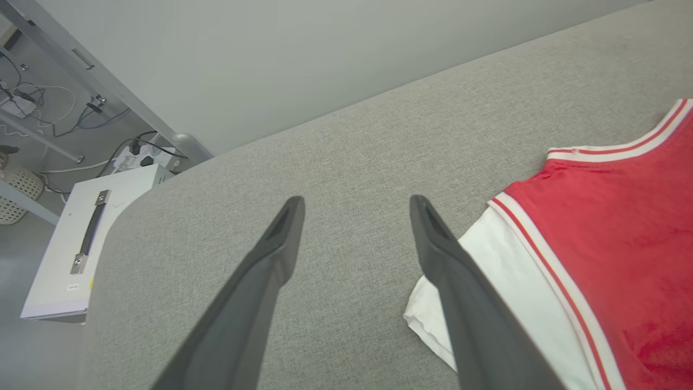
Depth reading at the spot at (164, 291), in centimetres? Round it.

26

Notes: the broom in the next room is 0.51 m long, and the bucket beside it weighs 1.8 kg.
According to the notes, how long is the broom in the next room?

The broom is 0.51 m long.

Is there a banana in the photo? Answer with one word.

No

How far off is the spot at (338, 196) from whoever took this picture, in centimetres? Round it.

27

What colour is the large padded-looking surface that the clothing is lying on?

The surface is grey.

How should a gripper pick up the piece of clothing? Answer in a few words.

Gently pinch a fold and lift

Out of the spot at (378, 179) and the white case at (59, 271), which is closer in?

spot at (378, 179)

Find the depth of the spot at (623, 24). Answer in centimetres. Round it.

35

